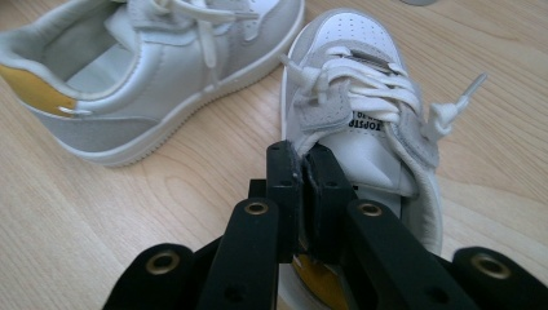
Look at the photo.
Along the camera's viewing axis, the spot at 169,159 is 16.5cm out.
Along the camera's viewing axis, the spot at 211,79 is 15.2cm out.
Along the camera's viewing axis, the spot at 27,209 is 15.5cm out.
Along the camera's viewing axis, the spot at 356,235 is 6.6cm out.
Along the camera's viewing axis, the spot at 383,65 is 12.7cm out.
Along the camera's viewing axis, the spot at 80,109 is 10.9cm out.
